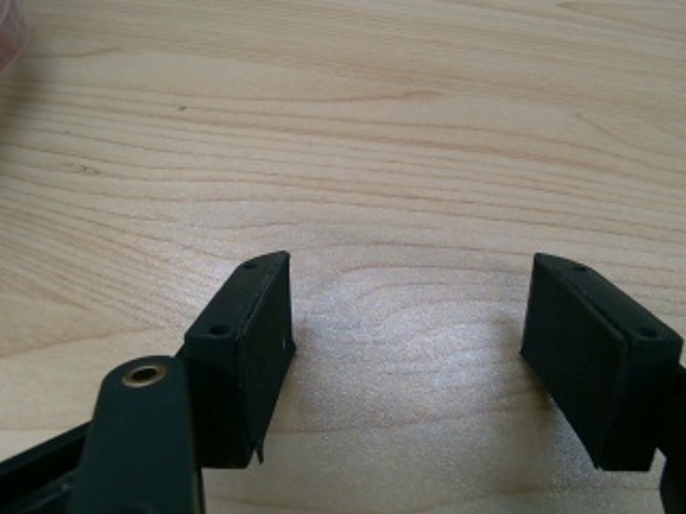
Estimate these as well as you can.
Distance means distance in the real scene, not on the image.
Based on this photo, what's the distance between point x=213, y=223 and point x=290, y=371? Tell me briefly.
Straight line: 0.048 m.
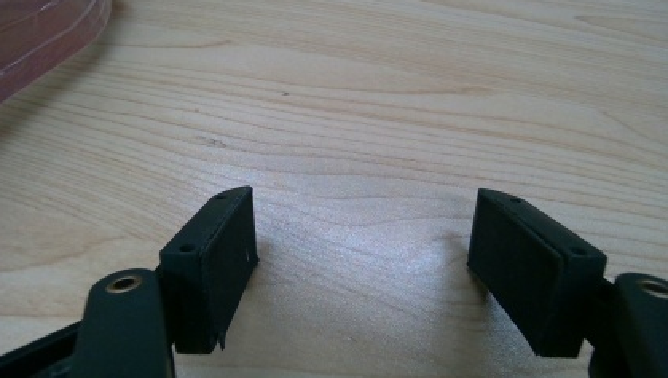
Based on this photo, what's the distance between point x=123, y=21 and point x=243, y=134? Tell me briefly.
Straight line: 0.097 m.
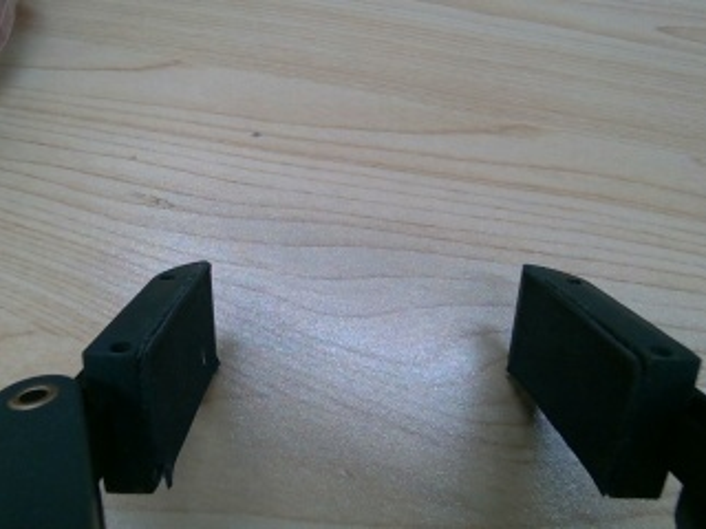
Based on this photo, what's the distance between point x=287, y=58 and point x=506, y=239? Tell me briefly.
Straight line: 0.093 m.
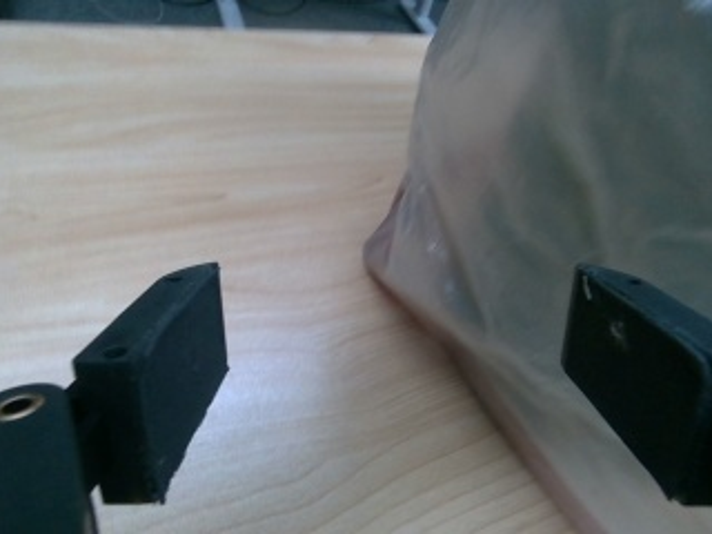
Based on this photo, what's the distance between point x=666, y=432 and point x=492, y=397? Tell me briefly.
Straight line: 0.151 m.
